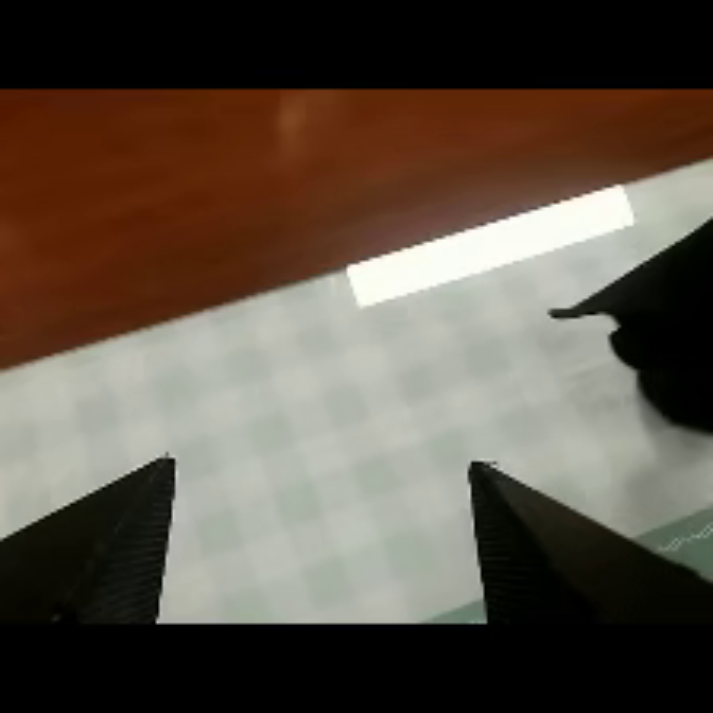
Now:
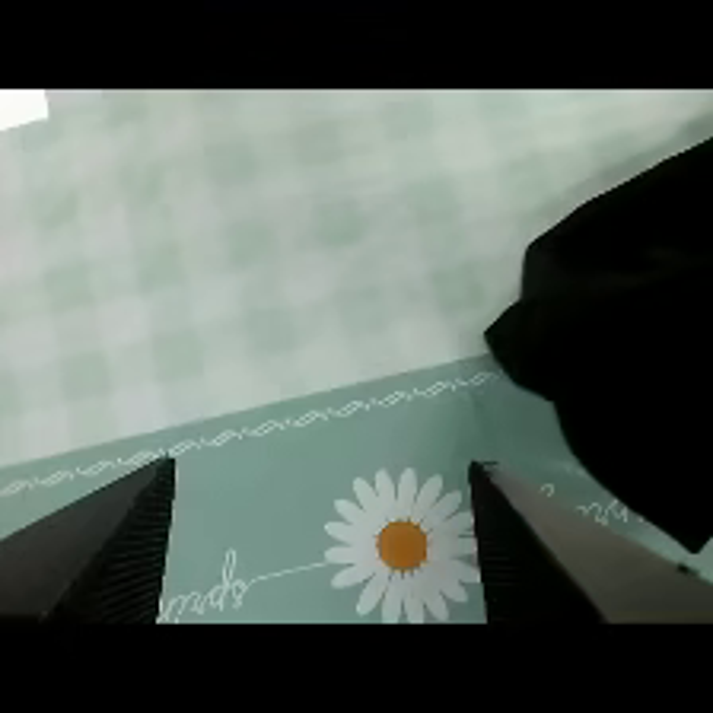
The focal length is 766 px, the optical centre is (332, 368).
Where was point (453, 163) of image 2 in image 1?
[315, 463]
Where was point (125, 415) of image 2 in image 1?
out of view
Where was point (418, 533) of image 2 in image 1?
out of view
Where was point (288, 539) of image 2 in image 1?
out of view
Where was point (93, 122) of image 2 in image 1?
out of view
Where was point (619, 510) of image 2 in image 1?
out of view
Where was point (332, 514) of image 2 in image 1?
out of view
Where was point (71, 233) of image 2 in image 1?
out of view
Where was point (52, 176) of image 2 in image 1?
out of view
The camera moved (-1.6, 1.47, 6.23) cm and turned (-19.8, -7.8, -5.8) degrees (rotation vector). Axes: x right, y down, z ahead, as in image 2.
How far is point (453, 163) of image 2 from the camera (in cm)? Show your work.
In image 1: (315, 463)
Lens distortion: small
Corrected for the turn = (315, 463) rotated by (19.8, 7.8, 5.8) degrees = (425, 198)
Parallax in y = 198 - 163 = 35 px
Pixels from centre = 198 - 368 = -170 px
Depth = (focal length * move down - pixels from centre * move ahead) / parallax = (766 * 1.47 - (-170) * 6.23) / 35 = (1126.02 - (-1059.1)) / 35 = 2185.12 / 35 = 62.4 cm
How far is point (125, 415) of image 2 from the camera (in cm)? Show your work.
In image 1: out of view, so can't triangulate
Depth: about 62.0 cm
